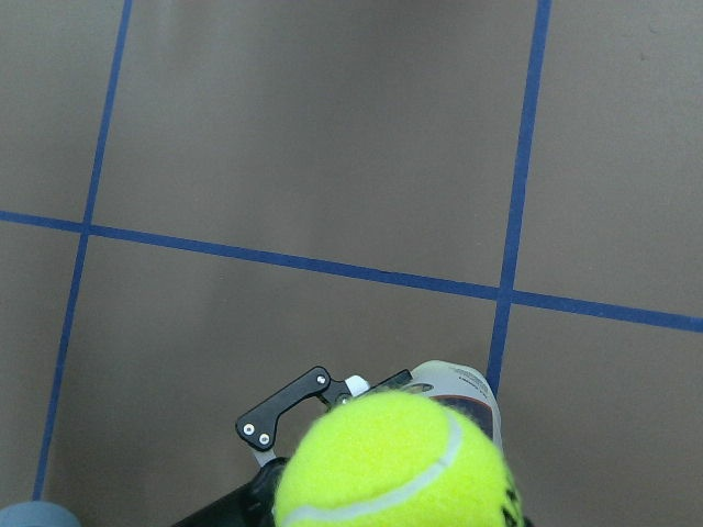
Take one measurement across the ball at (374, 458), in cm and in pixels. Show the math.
Actual size ≈ 5.5 cm
Edge pixels: (290, 458), (503, 458)
Size in pixels = 503 - 290 = 213 px
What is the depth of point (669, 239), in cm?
35.3
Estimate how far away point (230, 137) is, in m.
0.46
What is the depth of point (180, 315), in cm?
46.2
